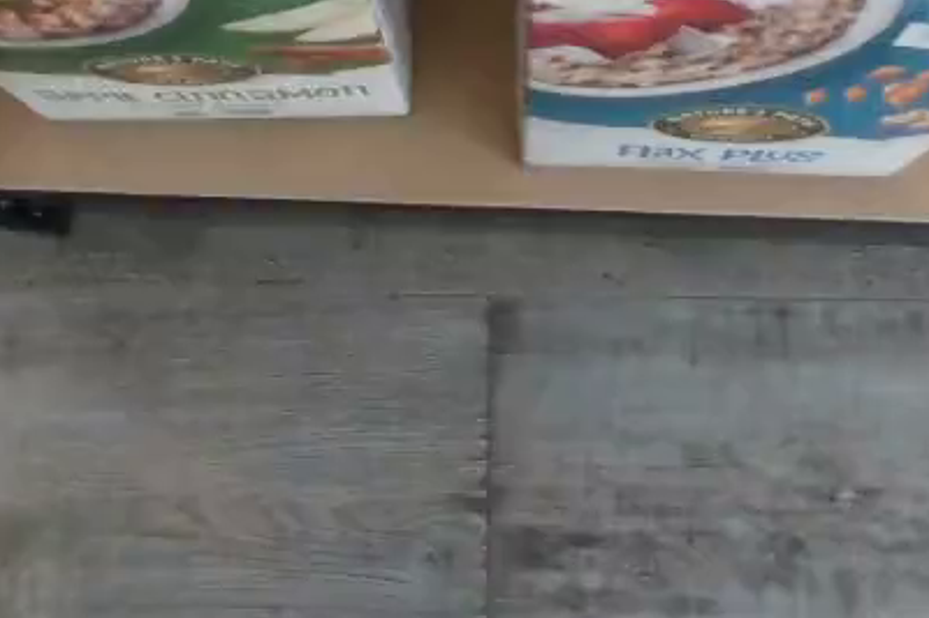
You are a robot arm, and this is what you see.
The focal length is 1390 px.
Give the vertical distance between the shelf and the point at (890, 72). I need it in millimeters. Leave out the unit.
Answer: 135
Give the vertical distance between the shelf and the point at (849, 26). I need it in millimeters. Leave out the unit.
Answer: 163
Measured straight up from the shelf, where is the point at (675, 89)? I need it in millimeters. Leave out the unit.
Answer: 114
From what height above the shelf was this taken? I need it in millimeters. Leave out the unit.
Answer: 477
